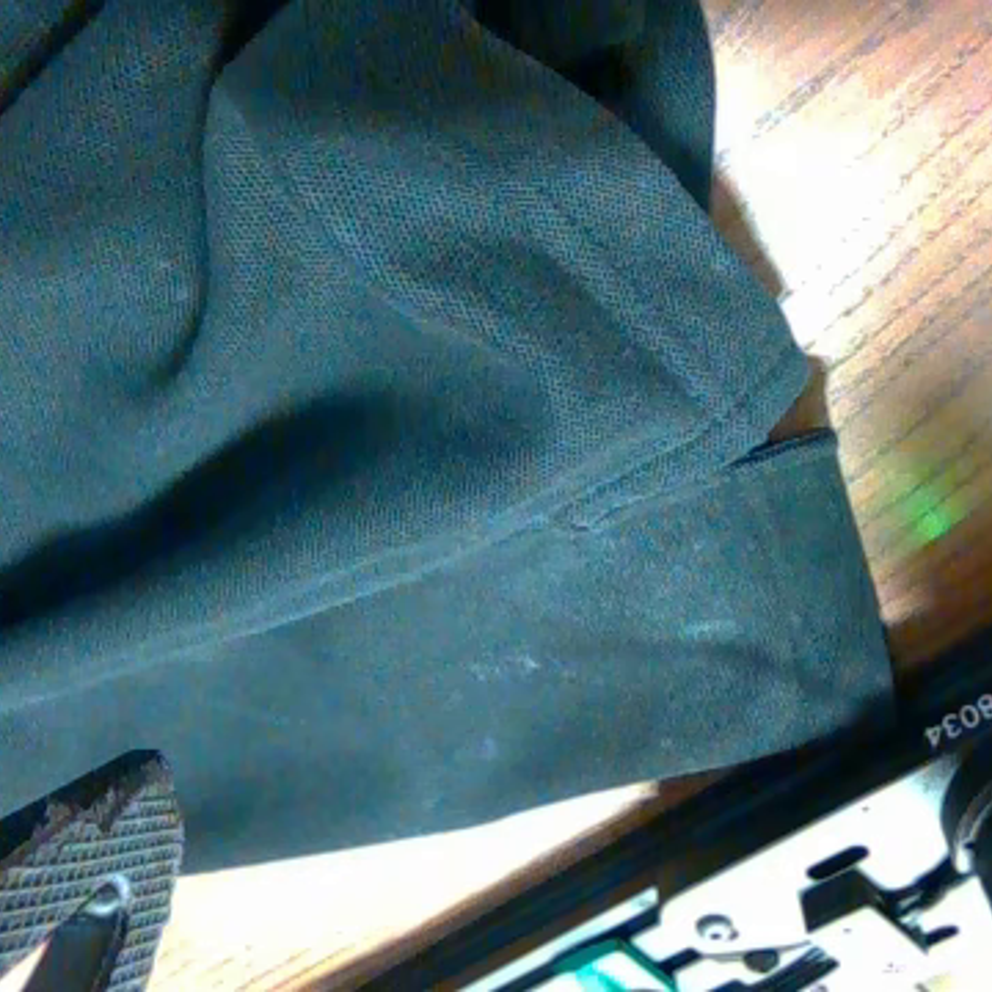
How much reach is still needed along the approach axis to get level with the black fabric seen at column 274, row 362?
around 6.7 centimeters
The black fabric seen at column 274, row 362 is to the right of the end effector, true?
no
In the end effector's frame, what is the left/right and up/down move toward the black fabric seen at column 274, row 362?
left 5.4 centimeters and up 3.1 centimeters
